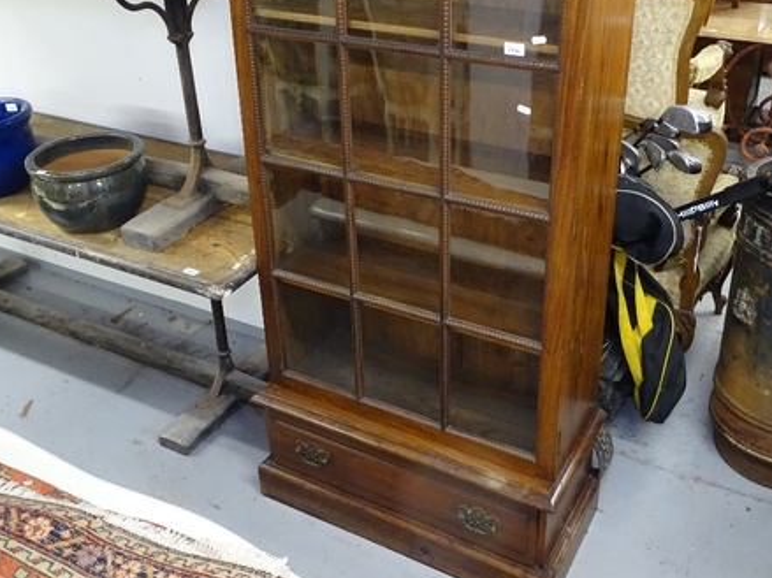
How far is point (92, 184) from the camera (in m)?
1.912
